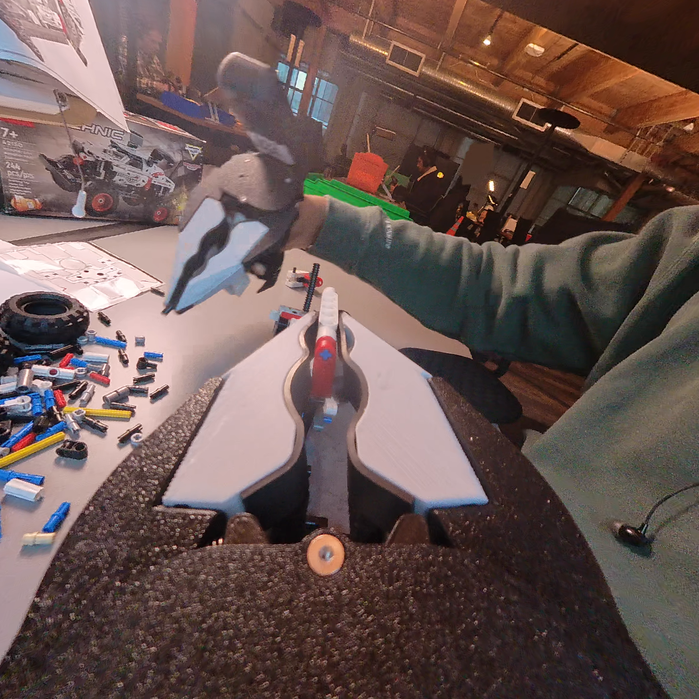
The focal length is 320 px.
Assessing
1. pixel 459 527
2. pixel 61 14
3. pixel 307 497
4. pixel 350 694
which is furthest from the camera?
pixel 61 14

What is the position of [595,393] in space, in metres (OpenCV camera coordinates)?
(0.226, 0.041, 0.309)

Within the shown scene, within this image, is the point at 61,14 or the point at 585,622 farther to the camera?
the point at 61,14

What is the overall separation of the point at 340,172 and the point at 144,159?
174.97 inches

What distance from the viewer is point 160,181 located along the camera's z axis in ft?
1.653

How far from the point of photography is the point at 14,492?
0.534ft

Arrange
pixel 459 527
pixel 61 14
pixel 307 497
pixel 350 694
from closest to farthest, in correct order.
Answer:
pixel 350 694
pixel 459 527
pixel 307 497
pixel 61 14

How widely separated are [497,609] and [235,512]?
46mm

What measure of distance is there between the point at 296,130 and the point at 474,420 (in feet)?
0.904

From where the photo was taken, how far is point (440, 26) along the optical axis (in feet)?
16.198

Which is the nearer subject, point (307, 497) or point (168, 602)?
point (168, 602)

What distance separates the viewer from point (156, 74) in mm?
2567

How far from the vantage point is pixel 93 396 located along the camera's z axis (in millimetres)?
233

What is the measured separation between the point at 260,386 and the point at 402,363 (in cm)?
4.5

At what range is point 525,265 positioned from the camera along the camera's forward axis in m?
0.379

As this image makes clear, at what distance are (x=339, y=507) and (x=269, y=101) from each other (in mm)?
291

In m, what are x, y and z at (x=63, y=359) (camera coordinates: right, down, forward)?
(-0.227, 0.008, 0.246)

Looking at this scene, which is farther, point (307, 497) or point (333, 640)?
point (307, 497)

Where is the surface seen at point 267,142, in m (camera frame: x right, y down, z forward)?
(-0.067, -0.167, 0.259)

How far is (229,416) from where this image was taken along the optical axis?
0.082 meters

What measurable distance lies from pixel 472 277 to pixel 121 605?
1.314ft

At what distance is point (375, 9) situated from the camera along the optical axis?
16.349 feet

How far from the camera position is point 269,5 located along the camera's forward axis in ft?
13.718
